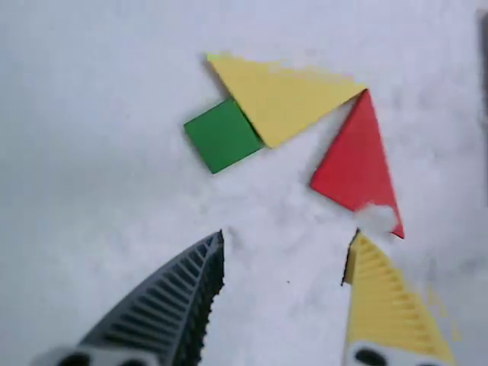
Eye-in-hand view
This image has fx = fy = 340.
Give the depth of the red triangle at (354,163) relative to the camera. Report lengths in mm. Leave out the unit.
207
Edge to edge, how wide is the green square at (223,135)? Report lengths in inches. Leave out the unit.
1.4
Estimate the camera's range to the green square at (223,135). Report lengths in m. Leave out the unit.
0.206
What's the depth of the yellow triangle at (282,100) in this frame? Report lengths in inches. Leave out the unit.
8.0
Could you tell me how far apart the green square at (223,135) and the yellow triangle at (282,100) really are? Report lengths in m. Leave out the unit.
0.041
